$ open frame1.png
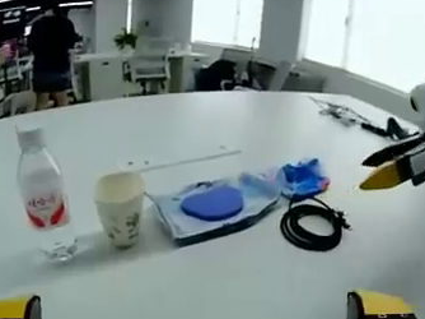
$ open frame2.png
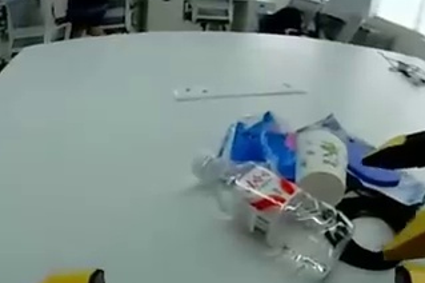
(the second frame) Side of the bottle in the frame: right.
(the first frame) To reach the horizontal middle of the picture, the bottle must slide right.
